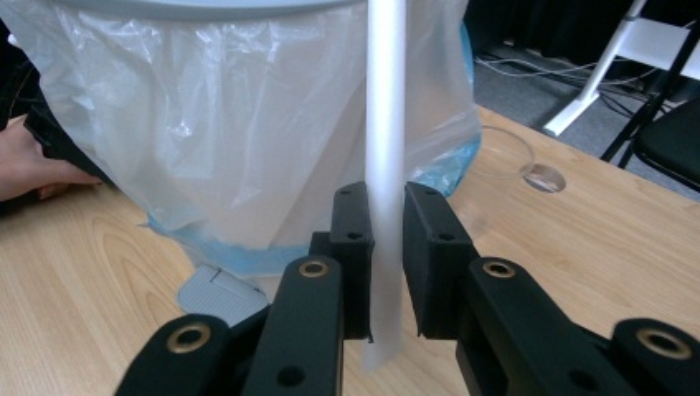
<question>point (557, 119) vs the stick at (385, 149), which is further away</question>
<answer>Point (557, 119) is deeper.</answer>
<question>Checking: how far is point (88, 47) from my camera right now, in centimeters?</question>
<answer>The camera is 12.2 centimeters from point (88, 47).</answer>
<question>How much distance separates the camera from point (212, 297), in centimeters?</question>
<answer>The camera is 27.1 centimeters from point (212, 297).</answer>
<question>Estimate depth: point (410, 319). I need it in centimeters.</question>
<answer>Point (410, 319) sits about 29.4 centimeters away.</answer>
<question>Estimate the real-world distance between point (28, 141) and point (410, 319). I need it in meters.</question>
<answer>About 0.376 meters.</answer>
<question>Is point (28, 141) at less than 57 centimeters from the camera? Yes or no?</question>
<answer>Yes.</answer>
